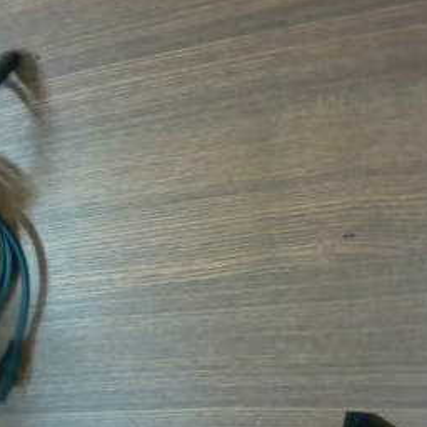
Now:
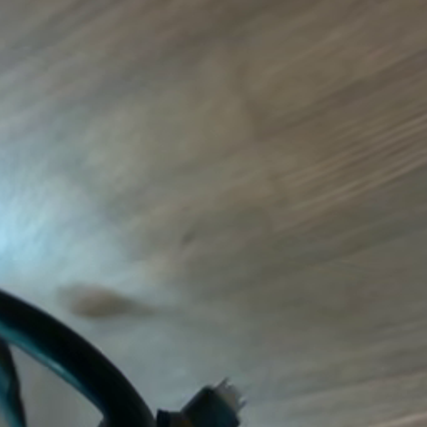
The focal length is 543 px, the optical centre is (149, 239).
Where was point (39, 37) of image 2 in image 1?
[266, 18]
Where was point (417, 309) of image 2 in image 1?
out of view
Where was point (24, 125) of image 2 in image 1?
[222, 90]
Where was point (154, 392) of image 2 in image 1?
[265, 371]
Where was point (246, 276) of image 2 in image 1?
[395, 282]
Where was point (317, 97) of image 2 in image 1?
out of view
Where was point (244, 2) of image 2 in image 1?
out of view
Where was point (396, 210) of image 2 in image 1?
out of view
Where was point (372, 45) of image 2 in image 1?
out of view
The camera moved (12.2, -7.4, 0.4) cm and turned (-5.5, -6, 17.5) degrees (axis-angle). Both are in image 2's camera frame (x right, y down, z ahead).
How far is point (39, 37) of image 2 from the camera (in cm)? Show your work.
Same point in image 1: (266, 18)
Lens distortion: small
With the camera's turn undone = (266, 18) rotated by (5.5, 6, -17.5) degrees = (247, -87)
Shift in x = 247 - 39 = 208 px
Pixels from centre = 247 - 149 = 98 px
Depth = (focal length * move right - pixels from centre * move ahead) / shift = (543 * 12.2 - 98 * 0.4) / 208 = (6624.6 - 39.2) / 208 = 6585.4 / 208 = 31.7 cm
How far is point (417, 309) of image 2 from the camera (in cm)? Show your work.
Same point in image 1: out of view, so can't triangulate
Depth by eye ~ 27.4 cm
